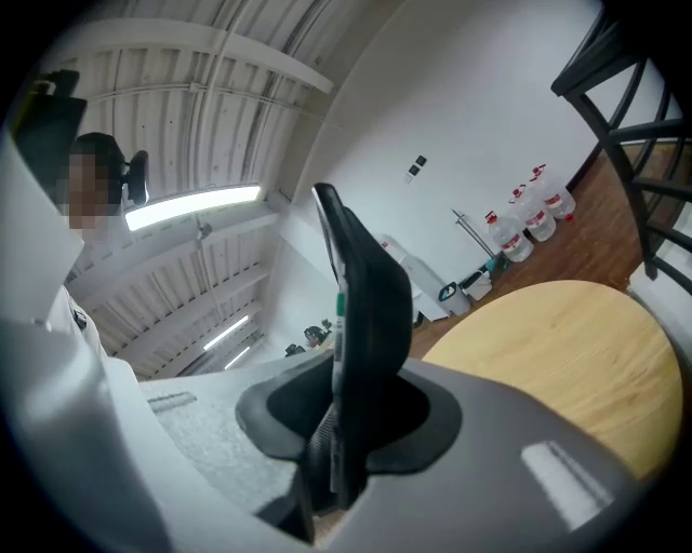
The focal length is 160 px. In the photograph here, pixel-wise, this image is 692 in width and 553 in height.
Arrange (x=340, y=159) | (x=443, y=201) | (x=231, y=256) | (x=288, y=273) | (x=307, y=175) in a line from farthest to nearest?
(x=288, y=273)
(x=231, y=256)
(x=307, y=175)
(x=340, y=159)
(x=443, y=201)

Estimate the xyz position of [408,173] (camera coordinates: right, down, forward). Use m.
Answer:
(0.571, -0.946, 1.373)

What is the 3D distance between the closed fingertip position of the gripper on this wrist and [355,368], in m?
0.044

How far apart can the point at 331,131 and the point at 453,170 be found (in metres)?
1.325

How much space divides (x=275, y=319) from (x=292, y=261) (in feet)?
7.505

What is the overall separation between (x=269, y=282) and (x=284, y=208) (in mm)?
1892

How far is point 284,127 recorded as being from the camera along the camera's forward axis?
1430mm

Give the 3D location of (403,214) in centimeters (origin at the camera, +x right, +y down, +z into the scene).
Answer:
(56.8, -58.9, 157.9)

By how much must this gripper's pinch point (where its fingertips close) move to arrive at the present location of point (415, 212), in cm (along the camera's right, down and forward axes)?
(68.2, -65.0, 140.9)

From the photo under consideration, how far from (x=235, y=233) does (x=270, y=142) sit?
1.165 m

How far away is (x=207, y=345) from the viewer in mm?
2349

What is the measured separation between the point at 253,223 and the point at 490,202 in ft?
8.573

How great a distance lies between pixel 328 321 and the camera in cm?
263.7

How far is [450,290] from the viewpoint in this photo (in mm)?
1401

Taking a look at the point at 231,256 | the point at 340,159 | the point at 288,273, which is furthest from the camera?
the point at 288,273

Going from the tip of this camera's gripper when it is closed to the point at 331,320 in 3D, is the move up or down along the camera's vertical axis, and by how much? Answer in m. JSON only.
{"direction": "down", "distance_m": 0.862}

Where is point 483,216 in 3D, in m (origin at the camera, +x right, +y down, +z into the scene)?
(1.262, -0.512, 1.215)

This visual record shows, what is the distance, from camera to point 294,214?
1987 mm

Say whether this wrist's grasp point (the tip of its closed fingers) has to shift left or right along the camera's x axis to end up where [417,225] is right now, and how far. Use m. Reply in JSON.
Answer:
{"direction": "right", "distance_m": 0.719}

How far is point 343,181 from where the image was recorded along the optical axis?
1.681 metres

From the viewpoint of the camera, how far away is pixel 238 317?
3.552m

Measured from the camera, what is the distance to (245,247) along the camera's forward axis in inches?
98.13

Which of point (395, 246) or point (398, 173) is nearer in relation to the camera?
point (398, 173)

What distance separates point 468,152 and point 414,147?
0.491 metres

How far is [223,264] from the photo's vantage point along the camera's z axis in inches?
88.42

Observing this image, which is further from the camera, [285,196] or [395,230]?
[285,196]

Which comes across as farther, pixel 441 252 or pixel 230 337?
pixel 230 337
